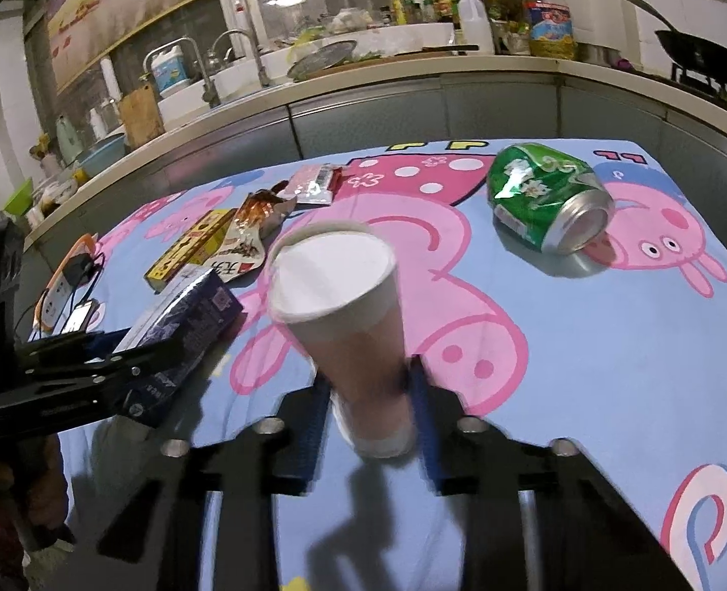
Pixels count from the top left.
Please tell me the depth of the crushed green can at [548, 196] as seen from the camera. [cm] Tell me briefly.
It's 16.9cm away.
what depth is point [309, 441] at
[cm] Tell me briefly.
About 7.7cm.
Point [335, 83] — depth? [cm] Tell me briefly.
Close to 60.9cm.
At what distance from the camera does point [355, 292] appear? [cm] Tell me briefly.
Looks like 8.8cm.
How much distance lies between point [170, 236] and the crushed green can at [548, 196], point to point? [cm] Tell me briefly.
Just about 46.5cm.
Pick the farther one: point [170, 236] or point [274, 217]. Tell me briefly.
I'd go with point [170, 236].
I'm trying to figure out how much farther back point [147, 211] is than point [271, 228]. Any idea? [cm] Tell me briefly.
28.1cm behind.
